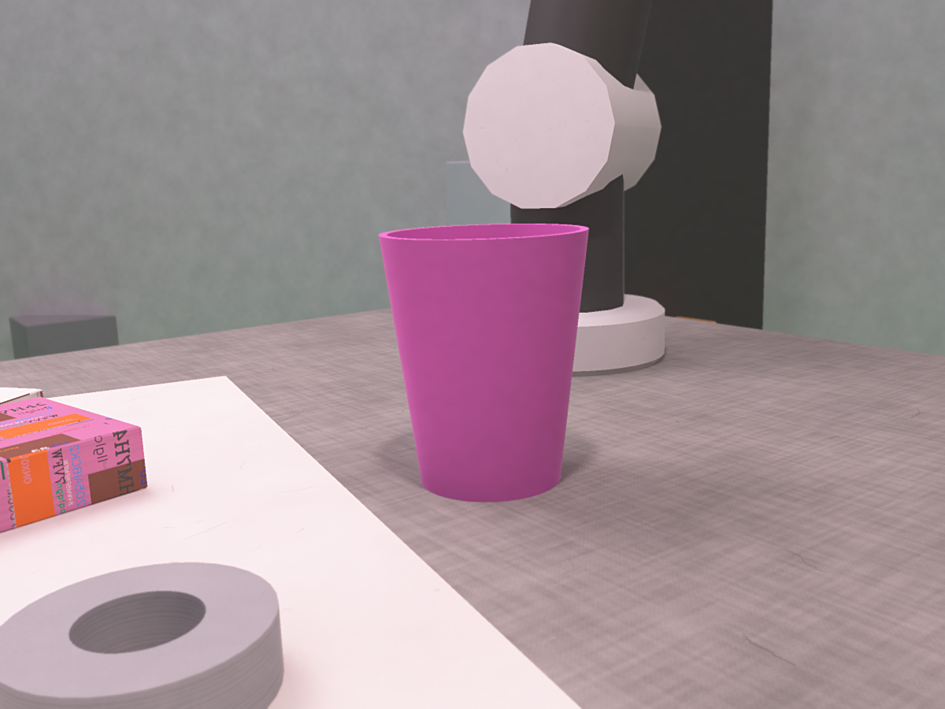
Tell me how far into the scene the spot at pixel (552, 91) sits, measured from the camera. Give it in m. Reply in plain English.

That's 0.529 metres.

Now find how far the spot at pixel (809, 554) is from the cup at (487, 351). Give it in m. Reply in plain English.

Just about 0.128 metres.

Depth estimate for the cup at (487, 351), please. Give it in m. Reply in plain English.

Maybe 0.334 metres.

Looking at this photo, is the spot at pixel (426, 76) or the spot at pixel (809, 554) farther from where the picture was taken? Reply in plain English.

The spot at pixel (426, 76) is more distant.

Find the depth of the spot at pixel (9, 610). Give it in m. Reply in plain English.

Roughly 0.277 metres.

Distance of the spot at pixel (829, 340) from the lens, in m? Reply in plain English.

It's roughly 0.636 metres from the lens.

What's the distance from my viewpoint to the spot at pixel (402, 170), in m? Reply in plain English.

About 2.730 metres from the camera.

